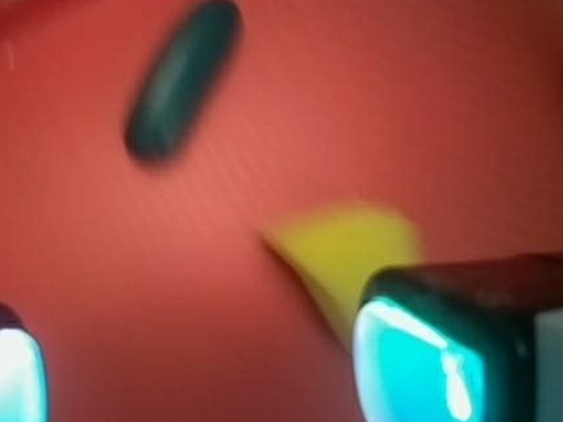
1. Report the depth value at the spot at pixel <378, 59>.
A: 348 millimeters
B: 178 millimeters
B
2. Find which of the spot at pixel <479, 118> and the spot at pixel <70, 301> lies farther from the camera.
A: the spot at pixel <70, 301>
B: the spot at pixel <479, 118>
B
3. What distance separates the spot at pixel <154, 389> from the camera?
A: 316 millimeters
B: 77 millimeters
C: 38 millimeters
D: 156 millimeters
D
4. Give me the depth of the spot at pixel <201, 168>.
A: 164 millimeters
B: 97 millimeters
A
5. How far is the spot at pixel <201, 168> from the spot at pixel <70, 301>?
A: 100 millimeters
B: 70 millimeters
B
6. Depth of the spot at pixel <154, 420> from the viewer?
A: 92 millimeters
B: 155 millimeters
B
